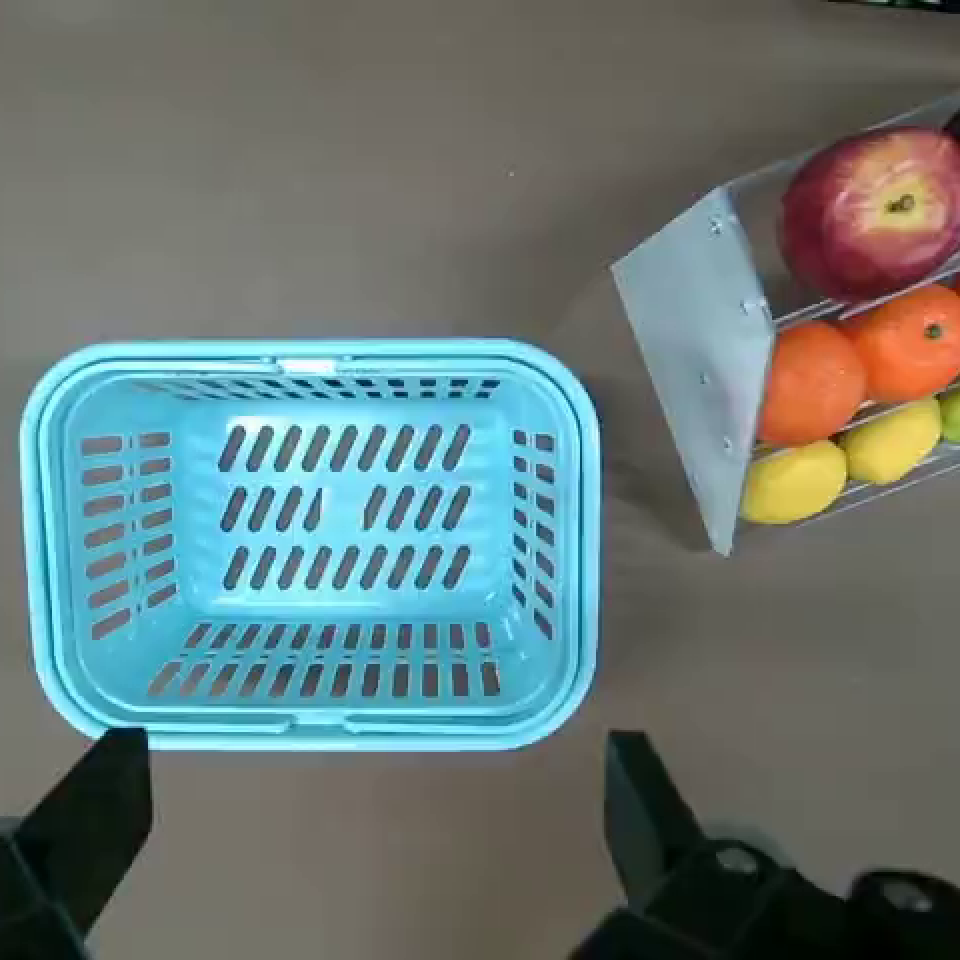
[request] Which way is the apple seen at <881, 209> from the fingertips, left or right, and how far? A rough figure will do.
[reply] Right 21 cm
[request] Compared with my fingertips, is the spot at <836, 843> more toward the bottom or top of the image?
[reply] Bottom
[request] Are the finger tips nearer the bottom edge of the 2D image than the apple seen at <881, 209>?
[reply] Yes
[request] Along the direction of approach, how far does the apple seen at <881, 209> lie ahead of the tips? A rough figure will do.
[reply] 21 cm
